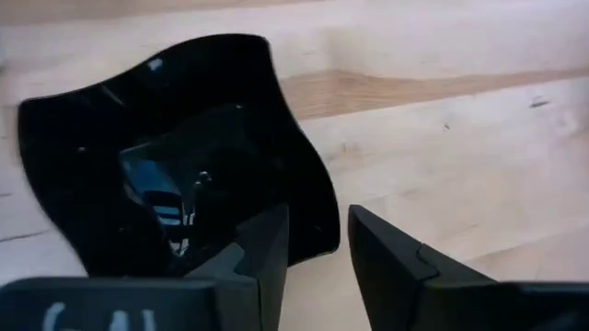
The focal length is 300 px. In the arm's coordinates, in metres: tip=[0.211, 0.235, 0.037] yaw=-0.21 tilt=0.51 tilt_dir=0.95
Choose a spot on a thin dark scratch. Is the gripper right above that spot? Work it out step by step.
Thin dark scratch: at (41, 233)
Going straight down, the gripper lands at: (307, 217)
Offset right in the image ≈ -0.107 m
Offset up in the image ≈ -0.005 m
Image right, in the arm's axes = (cos(yaw), sin(yaw)) = (cos(-0.21), sin(-0.21)) = (0.978, -0.208)
Image up, in the arm's axes = (-sin(yaw), cos(yaw)) = (0.208, 0.978)
Move = offset right × image right + offset up × image up = -0.107 × (0.978, -0.208) + (-0.005) × (0.208, 0.978) = (-0.106, 0.017) m
Target = tip + move = (0.211, 0.235) + (-0.106, 0.017) = (0.105, 0.252) m
Distance to move = √((-0.106)² + 0.017²) = 0.107 m
Lined up (within 0.02 m)? 0.107 ≥ 0.02, so no
